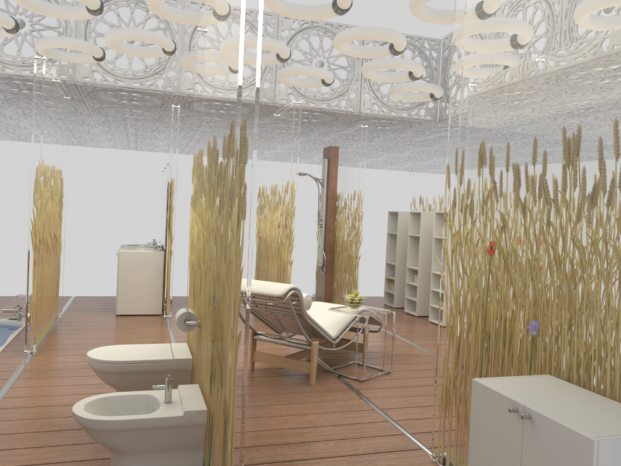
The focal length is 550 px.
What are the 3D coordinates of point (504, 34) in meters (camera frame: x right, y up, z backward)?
(0.91, 0.93, -2.57)

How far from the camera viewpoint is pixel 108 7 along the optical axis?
668 centimetres

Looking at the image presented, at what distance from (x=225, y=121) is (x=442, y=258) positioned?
1.40m

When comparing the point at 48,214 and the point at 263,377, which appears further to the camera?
the point at 48,214

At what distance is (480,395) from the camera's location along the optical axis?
2.05 meters

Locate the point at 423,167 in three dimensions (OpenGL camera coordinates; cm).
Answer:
(171, 100, -832)

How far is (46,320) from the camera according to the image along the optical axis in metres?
5.33

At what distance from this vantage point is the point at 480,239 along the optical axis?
2.69 metres

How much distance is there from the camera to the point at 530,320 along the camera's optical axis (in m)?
2.33

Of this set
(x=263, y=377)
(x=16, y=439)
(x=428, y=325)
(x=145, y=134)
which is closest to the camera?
(x=16, y=439)

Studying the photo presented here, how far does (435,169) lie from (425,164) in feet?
1.08

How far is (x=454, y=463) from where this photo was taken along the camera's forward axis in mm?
2835

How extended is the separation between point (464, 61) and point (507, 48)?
14.1 inches

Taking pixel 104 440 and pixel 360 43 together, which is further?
pixel 360 43

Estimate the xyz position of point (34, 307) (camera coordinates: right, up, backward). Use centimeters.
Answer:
(-241, -65, -479)

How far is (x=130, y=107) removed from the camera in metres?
7.96

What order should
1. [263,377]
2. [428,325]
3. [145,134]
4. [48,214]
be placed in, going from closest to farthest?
[263,377]
[48,214]
[428,325]
[145,134]

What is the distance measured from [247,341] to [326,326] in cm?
267

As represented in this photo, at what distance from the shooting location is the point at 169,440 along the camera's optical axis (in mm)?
2605

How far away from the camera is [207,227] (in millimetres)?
2895

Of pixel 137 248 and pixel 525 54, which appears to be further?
pixel 137 248

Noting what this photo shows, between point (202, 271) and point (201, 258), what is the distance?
0.11 m

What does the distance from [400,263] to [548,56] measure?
20.2 ft
